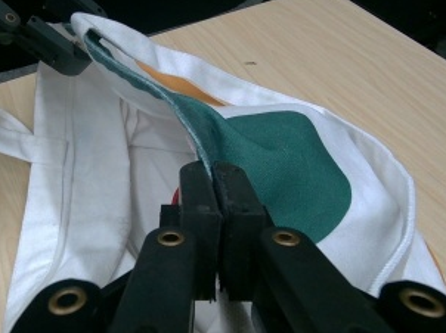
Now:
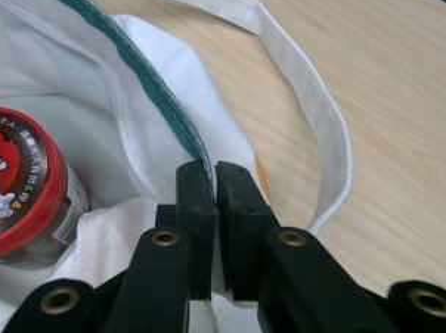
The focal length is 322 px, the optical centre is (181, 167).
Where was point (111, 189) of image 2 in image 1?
hidden
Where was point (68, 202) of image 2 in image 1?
hidden
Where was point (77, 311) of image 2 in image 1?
on the gripper
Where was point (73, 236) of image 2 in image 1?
hidden
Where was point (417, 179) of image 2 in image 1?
out of view
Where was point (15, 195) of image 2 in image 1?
hidden
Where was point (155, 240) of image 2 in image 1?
on the gripper
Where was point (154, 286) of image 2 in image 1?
on the gripper
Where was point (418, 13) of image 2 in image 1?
out of view
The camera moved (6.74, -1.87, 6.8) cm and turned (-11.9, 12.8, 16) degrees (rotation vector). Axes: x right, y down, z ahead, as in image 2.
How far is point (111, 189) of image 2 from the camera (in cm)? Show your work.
Match in image 1: hidden, so can't triangulate
Depth by eye ≈ 20.7 cm
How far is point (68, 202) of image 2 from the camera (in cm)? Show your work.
Match in image 1: hidden, so can't triangulate
Depth by eye ≈ 15.1 cm
